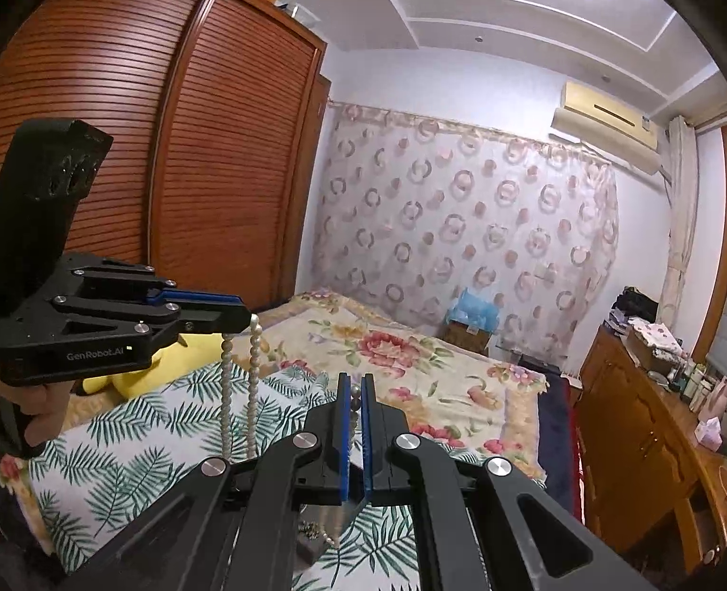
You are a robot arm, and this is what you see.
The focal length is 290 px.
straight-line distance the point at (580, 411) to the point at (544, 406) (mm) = 911
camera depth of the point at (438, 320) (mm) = 2167
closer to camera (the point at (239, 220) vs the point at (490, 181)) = point at (239, 220)
